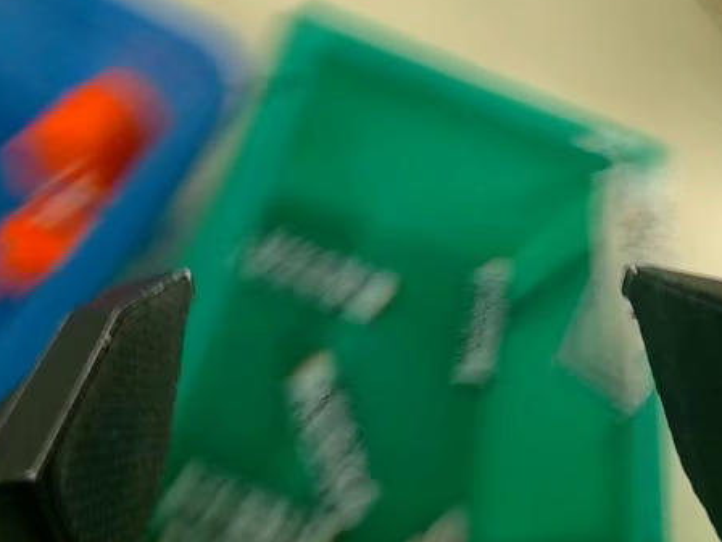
> Work out how far the batteries located at (x=324, y=278) is from the camera's viewpoint. (Unit: m)
0.216 m.
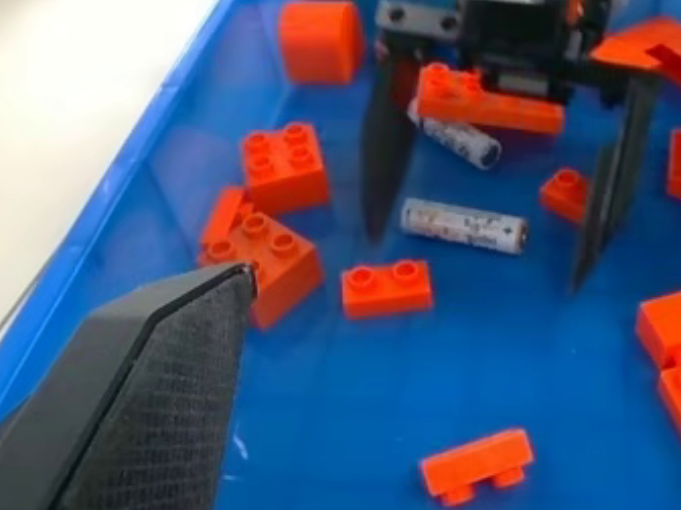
> Work out how far the point at (x=146, y=217) is from the camera's viewpoint. (Unit: m)
0.265 m.
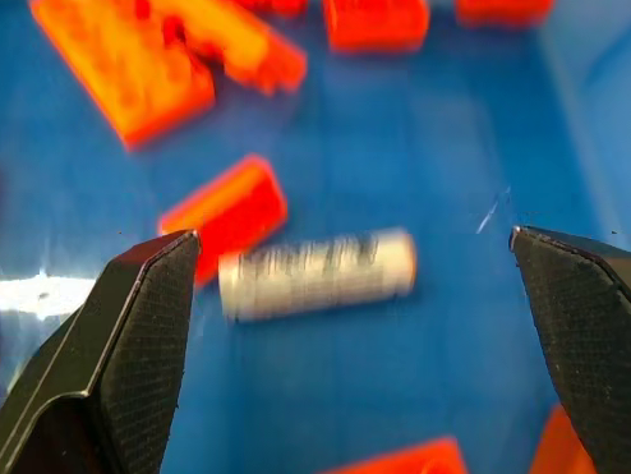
> Work out how far the battery located at (x=318, y=274) is from the camera's viewpoint. (Unit: m)
0.129 m.
